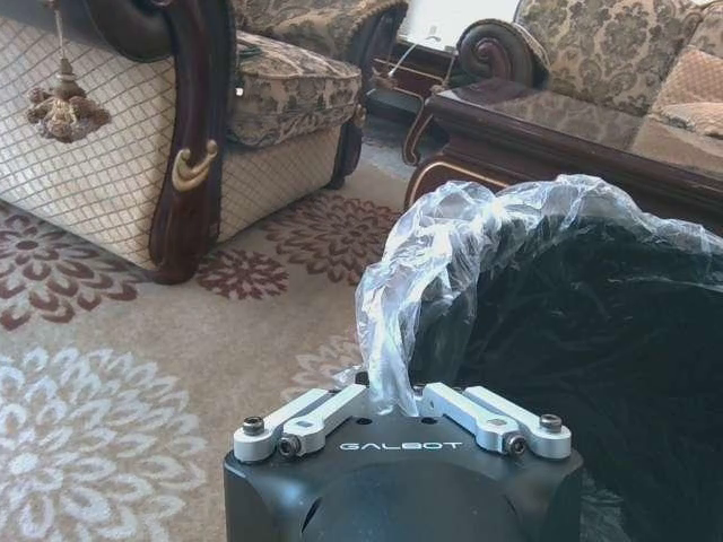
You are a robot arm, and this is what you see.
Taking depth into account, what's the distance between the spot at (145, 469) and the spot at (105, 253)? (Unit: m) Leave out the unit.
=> 0.573
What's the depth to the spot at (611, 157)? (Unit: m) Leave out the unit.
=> 0.622
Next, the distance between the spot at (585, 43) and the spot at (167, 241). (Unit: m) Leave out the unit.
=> 2.097
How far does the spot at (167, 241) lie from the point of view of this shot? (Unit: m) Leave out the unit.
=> 0.859
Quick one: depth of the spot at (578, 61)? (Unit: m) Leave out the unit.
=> 2.062
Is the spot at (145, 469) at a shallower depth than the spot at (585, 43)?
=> Yes
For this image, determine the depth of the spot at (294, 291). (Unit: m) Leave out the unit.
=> 1.045
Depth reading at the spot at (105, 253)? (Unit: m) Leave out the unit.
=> 0.994
